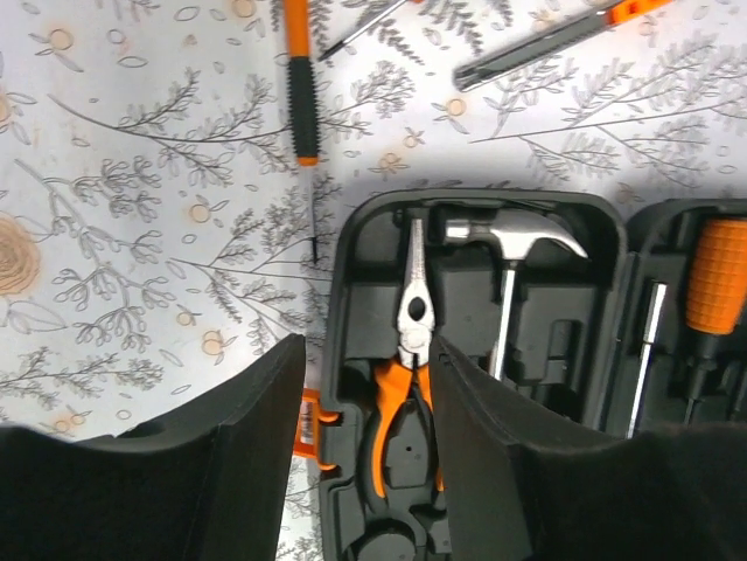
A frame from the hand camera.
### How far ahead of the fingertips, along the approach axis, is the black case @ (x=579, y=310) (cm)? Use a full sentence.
Depth-wise, along the approach, the black case @ (x=579, y=310) lies in front of the fingers by 5.8cm.

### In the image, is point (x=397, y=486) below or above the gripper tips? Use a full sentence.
Point (x=397, y=486) appears below the gripper tips in the image.

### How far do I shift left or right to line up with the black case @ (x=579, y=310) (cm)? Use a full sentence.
In the left-right direction, the black case @ (x=579, y=310) is displaced from the claw by 10.8cm right.

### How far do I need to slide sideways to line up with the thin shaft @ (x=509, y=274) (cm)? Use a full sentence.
Seen from the wrist camera, the thin shaft @ (x=509, y=274) is offset from the fingertips by 6.9cm right.

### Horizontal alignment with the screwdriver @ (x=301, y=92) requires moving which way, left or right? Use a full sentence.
From the hand's current position, the screwdriver @ (x=301, y=92) is to the left.

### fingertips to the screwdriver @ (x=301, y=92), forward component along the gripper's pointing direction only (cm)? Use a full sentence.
The forward offset of the screwdriver @ (x=301, y=92) from the gripper's fingertips along the tool axis is 11.4cm.

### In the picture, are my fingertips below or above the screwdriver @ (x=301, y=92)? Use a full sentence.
In the picture, the fingertips are below the screwdriver @ (x=301, y=92).

